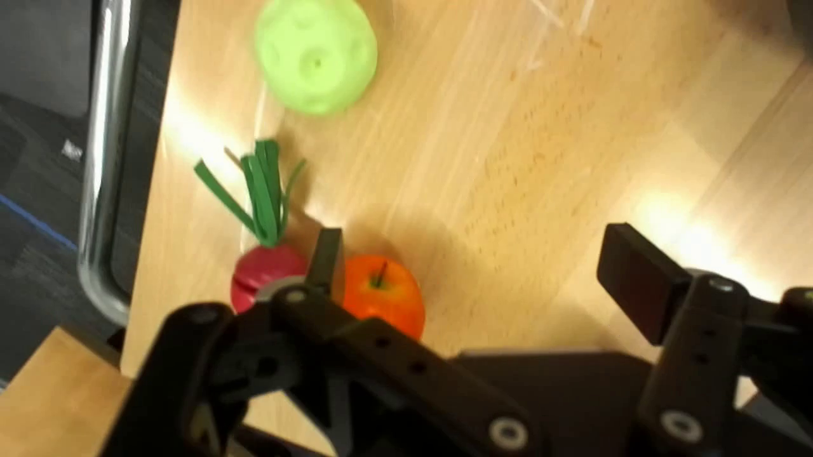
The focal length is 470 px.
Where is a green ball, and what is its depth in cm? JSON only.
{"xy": [314, 37], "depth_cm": 23.5}
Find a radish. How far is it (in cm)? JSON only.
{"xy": [272, 262], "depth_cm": 29.2}
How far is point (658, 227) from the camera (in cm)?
29.2
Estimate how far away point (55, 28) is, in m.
0.44
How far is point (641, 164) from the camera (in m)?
0.28
